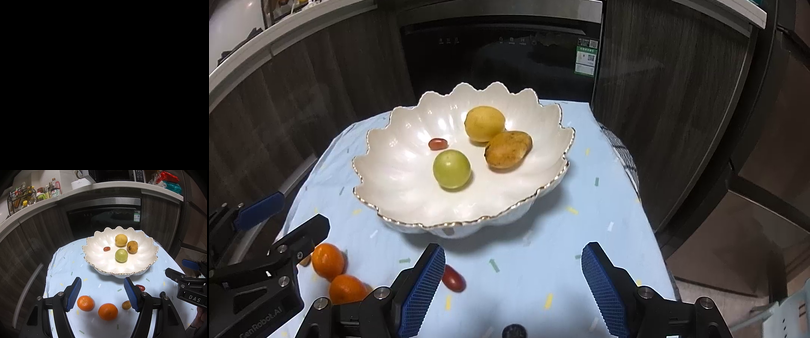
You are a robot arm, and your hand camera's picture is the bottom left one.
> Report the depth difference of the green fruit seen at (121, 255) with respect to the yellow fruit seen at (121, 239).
-54mm
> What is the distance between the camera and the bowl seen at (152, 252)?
251mm
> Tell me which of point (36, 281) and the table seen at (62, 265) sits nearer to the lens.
the table seen at (62, 265)
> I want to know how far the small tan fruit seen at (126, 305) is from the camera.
166mm
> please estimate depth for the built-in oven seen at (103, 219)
537mm
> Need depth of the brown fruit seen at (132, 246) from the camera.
295mm
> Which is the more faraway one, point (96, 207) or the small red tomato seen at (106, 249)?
point (96, 207)
